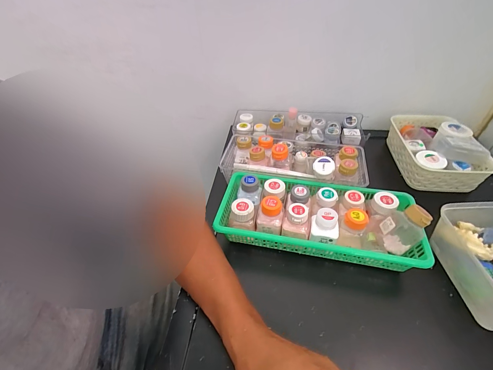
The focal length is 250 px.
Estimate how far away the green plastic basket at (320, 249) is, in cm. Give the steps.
Endpoints: (214, 216), (433, 255)
Actual size ≈ 35.5 cm
Size in the image = √((433 − 214)² + (255 − 216)²) = 222 px
Depth = focal length × actual size / size in the image = 250 × 35.5 / 222 = 40.0 cm
